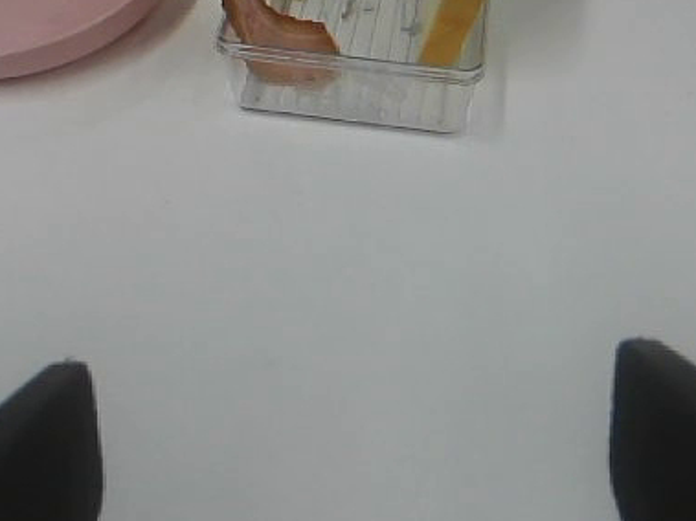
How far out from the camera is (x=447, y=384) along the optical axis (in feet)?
1.285

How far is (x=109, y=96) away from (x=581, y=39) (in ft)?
0.871

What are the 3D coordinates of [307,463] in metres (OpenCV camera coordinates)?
(-0.016, 0.079, 0.371)

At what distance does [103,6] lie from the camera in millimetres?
517

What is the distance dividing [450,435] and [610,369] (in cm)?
7.6

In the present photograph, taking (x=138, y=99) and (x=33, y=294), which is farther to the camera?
(x=138, y=99)

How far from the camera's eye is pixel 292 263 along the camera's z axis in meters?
0.425

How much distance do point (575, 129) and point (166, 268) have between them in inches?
8.73

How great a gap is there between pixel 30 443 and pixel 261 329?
0.308 metres

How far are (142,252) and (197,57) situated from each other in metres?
0.133

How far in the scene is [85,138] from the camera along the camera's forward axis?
1.530ft

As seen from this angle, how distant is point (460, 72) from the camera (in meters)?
0.434

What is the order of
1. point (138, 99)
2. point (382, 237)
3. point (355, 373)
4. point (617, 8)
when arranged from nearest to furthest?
point (355, 373) → point (382, 237) → point (138, 99) → point (617, 8)

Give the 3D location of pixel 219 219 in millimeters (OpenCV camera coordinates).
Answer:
(-62, -20, 438)

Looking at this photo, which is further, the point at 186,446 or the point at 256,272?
the point at 256,272

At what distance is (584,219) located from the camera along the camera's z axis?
1.452 ft

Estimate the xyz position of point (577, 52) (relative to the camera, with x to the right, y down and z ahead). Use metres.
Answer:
(0.129, -0.117, 0.511)

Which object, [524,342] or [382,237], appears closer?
[524,342]

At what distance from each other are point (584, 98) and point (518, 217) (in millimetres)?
94

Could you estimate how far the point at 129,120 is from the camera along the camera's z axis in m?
0.474

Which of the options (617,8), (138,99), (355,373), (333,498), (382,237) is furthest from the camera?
(617,8)

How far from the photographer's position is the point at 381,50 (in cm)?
50.8

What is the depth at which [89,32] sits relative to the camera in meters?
0.475
